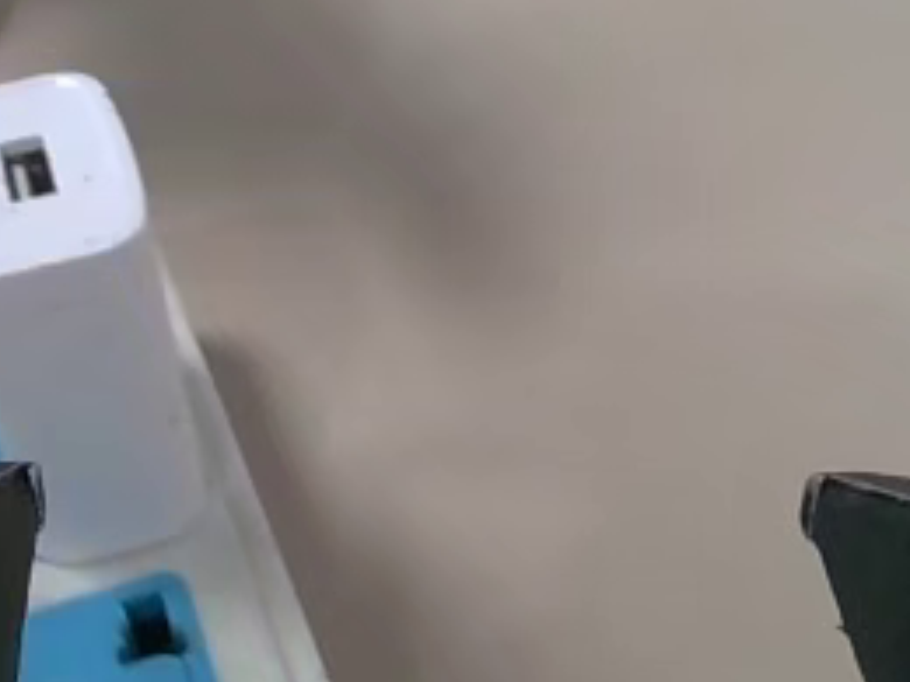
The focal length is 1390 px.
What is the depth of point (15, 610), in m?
0.10
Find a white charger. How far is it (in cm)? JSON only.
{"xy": [36, 208], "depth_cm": 15.8}
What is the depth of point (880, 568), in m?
0.09
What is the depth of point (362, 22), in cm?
32.0
